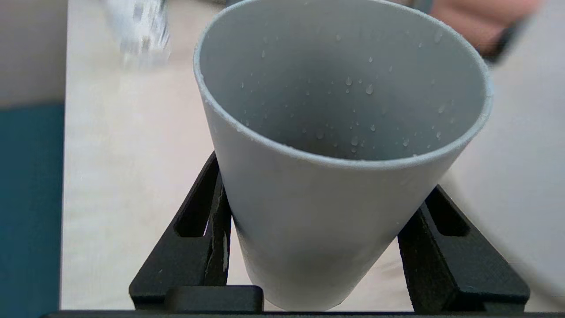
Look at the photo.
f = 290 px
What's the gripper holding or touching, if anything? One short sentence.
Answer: It's holding a pale grey cup between its two black fingers.
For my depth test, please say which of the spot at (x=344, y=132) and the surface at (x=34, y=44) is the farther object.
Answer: Depth comparison of the spot at (x=344, y=132) and the surface at (x=34, y=44): the farther is the surface at (x=34, y=44).
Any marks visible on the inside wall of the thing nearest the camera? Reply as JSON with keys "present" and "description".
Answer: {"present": true, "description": "small clear droplets scattered on the inside"}
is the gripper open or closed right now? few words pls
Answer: Open, fingers apart around an object
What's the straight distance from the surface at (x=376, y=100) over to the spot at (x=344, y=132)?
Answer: The direct distance between the surface at (x=376, y=100) and the spot at (x=344, y=132) works out to 1.9 cm.
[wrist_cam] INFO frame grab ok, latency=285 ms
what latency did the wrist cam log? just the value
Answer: 285 ms
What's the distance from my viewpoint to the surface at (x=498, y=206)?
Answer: The camera depth at the surface at (x=498, y=206) is 21.0 cm.
